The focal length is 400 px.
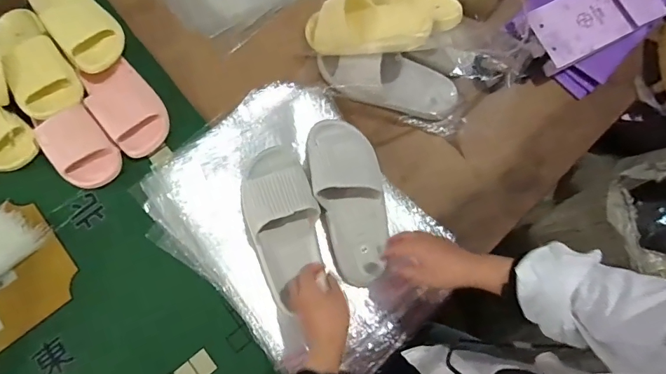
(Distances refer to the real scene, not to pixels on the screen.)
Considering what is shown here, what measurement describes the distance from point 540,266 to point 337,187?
11.97 inches

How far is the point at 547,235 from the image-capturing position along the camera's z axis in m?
0.698

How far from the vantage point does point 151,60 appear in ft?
2.471

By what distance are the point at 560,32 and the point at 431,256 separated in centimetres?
49.6

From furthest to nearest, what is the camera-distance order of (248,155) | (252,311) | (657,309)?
1. (248,155)
2. (252,311)
3. (657,309)

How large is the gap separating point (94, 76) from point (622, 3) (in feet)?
3.108

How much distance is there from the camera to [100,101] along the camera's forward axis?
0.690 meters

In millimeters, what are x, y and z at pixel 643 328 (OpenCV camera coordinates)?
(260, 118, 337)

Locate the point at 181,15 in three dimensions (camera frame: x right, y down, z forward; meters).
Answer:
(-0.289, -0.326, 0.765)

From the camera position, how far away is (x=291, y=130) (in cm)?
71.7

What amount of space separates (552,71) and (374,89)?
0.317 meters

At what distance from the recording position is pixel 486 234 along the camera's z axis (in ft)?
2.353

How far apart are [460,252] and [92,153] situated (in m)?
0.617

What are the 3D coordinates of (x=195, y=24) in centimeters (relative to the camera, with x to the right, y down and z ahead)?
(-26.1, -30.9, 76.2)

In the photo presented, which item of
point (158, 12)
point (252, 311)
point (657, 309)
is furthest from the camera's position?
point (158, 12)

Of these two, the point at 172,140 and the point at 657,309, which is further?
the point at 172,140

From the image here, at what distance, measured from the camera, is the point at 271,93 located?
73.3 cm

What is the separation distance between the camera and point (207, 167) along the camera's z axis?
0.676 meters

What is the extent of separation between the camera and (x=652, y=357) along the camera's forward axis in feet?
1.115

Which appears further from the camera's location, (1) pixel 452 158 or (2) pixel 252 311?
(1) pixel 452 158

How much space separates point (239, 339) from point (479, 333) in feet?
2.089

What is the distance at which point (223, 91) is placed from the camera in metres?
0.748

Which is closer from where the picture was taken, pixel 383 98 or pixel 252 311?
pixel 252 311
